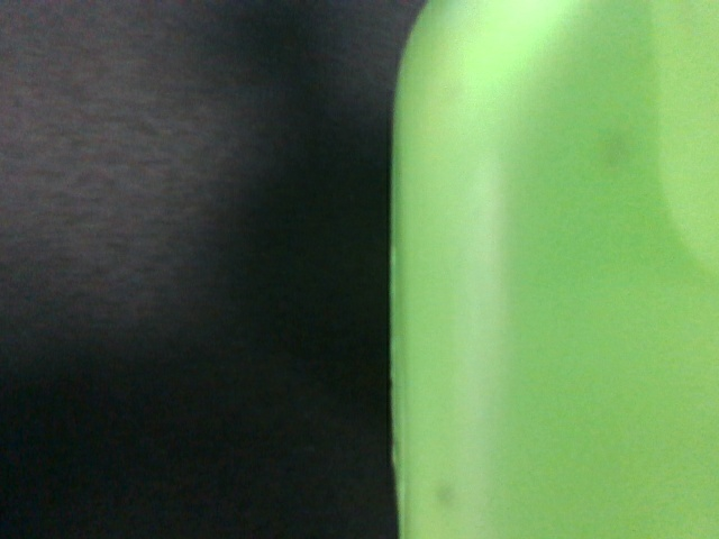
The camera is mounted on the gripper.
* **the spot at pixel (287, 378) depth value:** 16 cm
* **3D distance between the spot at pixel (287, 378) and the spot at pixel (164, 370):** 3 cm
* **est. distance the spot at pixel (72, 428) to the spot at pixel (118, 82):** 8 cm
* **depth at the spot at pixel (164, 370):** 16 cm
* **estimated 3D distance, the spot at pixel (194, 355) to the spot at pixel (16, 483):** 5 cm
